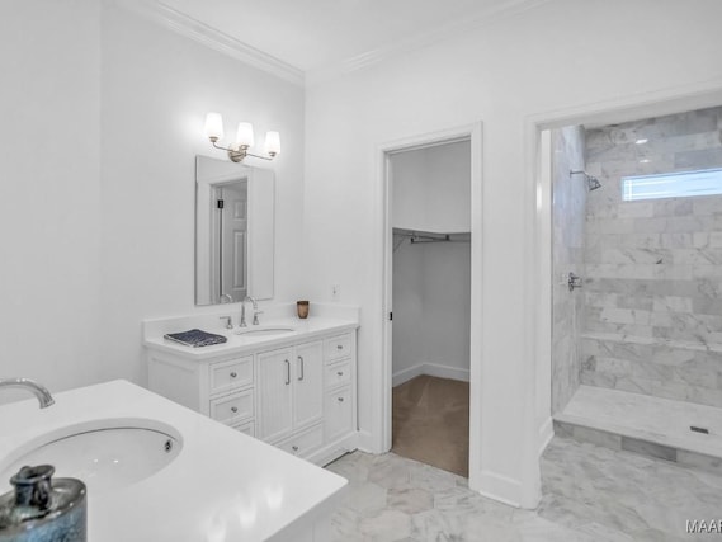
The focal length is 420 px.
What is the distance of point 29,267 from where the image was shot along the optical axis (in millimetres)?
1895

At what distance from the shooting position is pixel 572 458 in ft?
9.01

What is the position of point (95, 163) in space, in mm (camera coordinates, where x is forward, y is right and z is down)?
(2114, -1330, -541)

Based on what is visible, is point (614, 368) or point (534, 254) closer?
point (534, 254)

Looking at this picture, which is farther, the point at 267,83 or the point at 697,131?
the point at 697,131

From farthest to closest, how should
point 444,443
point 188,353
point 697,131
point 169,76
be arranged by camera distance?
point 697,131 → point 444,443 → point 169,76 → point 188,353

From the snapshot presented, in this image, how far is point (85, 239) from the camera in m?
2.08

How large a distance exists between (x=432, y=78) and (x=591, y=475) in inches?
102

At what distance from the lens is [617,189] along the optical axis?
396 cm

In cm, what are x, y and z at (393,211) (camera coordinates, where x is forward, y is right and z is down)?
(383, 30, -54)

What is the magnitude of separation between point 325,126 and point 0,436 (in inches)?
102

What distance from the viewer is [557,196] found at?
322cm

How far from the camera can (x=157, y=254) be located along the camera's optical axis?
240cm

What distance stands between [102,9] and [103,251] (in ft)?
4.02

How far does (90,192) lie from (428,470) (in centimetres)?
245

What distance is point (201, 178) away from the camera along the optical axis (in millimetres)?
2599

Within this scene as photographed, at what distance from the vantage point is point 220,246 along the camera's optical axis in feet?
8.89

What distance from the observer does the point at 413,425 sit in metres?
3.29

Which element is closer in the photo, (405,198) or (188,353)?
(188,353)

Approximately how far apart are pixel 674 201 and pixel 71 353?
4.60 metres

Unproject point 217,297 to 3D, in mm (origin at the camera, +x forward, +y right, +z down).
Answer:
(2707, -921, 171)

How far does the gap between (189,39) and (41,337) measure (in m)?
1.84

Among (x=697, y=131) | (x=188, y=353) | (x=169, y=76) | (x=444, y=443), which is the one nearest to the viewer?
(x=188, y=353)
